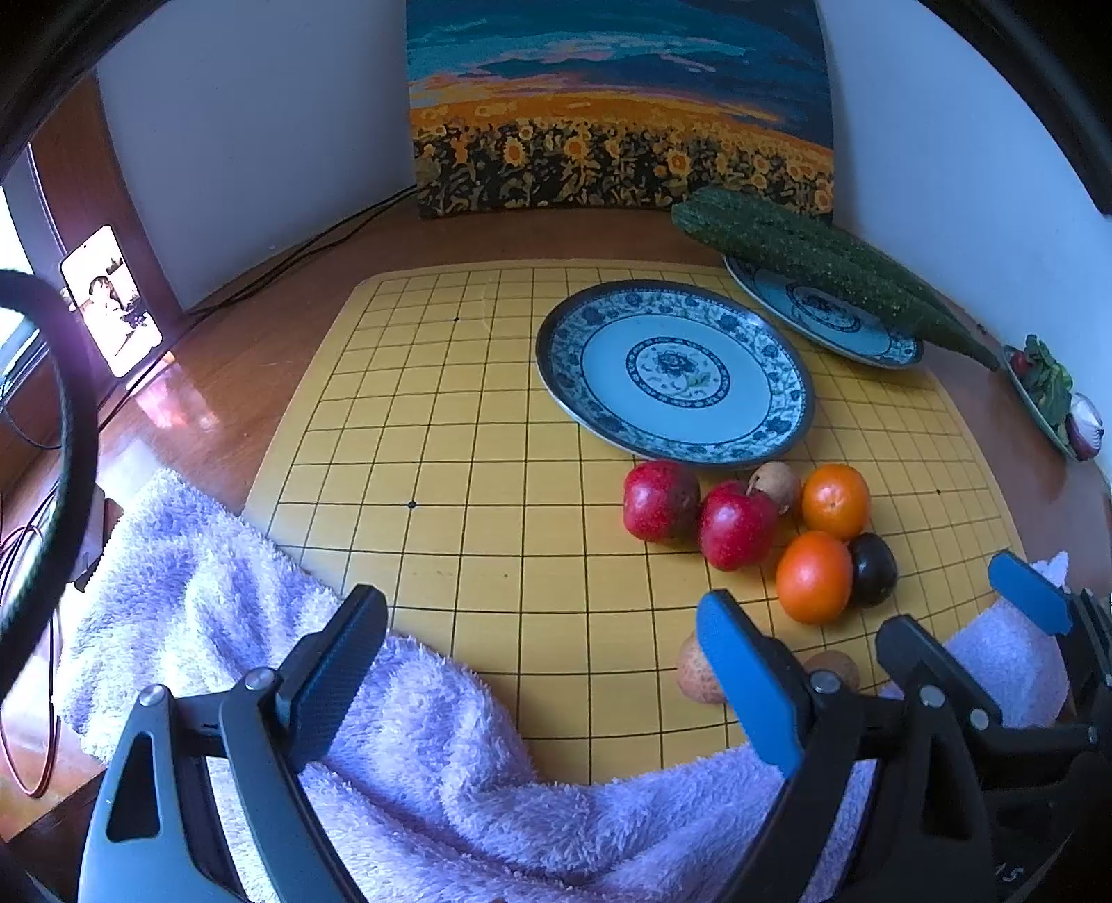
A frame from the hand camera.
**Question:** If the sunflower painting and the red apple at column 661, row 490 swapped places, which way would the red apple have to move across the image, left or right?
**Answer:** left

**Question:** Measuring distance in pixels from the image's bottom edge, which of the red apple or the sunflower painting is closer?
**Answer:** the red apple

**Question:** Taking the top-left corner as the origin, which would have the minimum y pixel coordinate, the red apple or the sunflower painting?
**Answer:** the sunflower painting

**Question:** Nudging the dark round fruit at column 874, row 565 so it sits further from the image's vertical centre line means moving it which way, right or left?
**Answer:** right

**Question:** If the dark round fruit at column 874, row 565 were pushed sideways toward the image's nearest edge, would it go left or right?
**Answer:** right

**Question:** Drawing a vertical divider line midway between the sunflower painting and the red apple, which side of it is the sunflower painting on, left or right?
**Answer:** left

